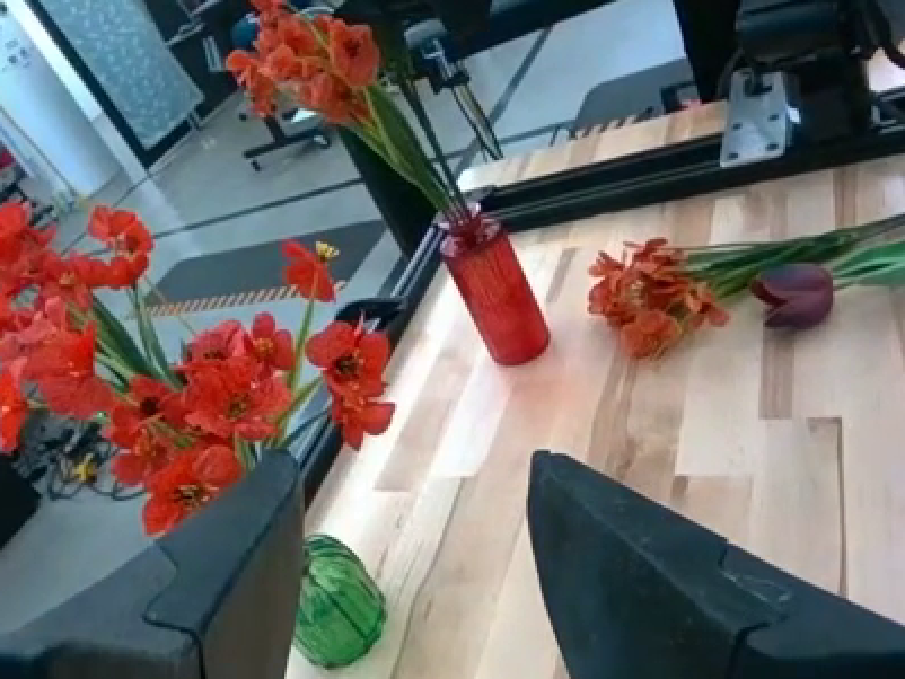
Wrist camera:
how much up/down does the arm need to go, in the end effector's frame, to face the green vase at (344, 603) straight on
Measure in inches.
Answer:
9.3 in down
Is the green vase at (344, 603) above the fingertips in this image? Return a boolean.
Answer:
false
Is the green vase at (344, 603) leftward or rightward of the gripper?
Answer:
left
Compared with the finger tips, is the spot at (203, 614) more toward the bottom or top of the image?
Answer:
bottom
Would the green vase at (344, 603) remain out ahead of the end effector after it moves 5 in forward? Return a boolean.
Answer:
true
